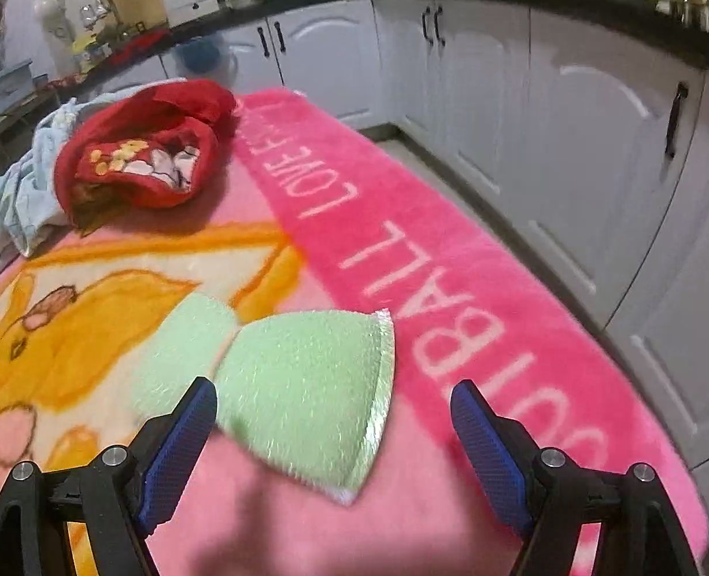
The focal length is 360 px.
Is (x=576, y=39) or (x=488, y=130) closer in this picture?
(x=576, y=39)

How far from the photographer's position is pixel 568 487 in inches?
2.48

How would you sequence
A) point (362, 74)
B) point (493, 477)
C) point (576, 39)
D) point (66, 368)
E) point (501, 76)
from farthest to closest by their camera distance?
point (362, 74), point (501, 76), point (576, 39), point (66, 368), point (493, 477)

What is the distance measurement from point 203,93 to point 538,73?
2.123 ft

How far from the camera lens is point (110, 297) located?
23.8 cm

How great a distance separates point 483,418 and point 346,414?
0.060 m

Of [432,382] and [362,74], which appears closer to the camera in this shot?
[432,382]

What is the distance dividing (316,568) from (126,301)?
0.228 m

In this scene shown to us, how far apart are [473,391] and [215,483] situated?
0.406 feet

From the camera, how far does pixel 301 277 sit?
0.737ft

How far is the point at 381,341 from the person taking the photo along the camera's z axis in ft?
0.533

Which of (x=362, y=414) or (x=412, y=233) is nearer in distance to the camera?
(x=362, y=414)

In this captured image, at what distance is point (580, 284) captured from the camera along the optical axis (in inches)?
27.69

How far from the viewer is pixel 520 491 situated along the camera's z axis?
0.224 feet

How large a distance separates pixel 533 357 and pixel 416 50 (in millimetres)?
1165

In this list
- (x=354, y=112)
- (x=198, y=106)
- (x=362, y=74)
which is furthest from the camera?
(x=354, y=112)

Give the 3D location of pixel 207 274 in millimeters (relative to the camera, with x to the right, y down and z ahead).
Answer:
(-104, -10, 238)

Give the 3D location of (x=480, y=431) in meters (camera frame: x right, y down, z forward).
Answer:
(0.038, 0.043, 0.095)

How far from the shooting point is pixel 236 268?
0.781ft

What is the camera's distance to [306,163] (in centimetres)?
33.0

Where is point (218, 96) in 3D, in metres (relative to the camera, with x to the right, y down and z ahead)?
(-0.154, -0.223, 0.346)

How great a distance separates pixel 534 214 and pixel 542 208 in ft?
0.128

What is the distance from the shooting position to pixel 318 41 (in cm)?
110.6
